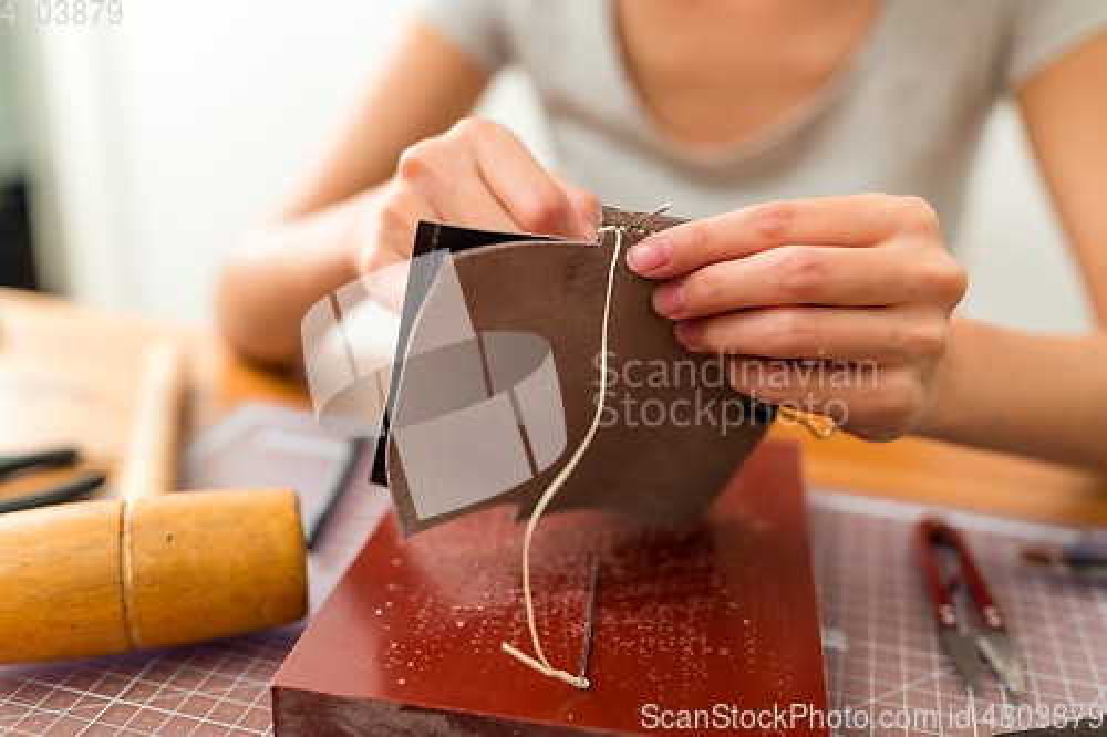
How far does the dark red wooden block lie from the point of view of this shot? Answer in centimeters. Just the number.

30.4

